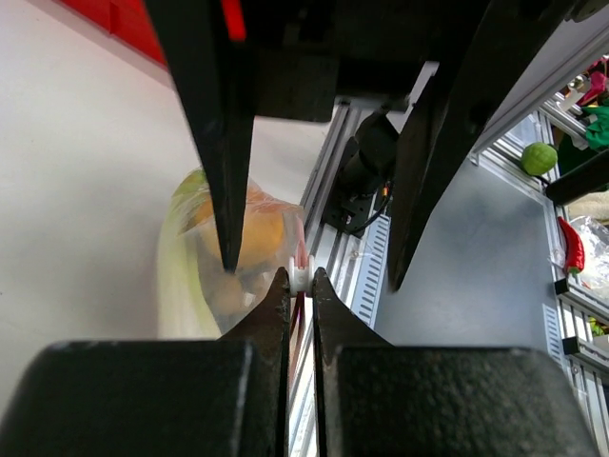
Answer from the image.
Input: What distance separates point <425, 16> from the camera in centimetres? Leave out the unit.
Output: 11.3
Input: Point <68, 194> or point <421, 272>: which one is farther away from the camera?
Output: point <421, 272>
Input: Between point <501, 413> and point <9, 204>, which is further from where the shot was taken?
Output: point <9, 204>
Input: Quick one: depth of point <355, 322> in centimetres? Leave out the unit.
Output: 9.2
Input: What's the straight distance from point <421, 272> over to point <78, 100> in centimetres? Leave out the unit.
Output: 54.7
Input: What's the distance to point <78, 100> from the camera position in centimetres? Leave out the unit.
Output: 48.3
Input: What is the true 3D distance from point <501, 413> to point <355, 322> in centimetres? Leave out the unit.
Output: 6.3
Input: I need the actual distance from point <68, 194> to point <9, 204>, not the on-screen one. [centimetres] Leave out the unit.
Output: 5.5
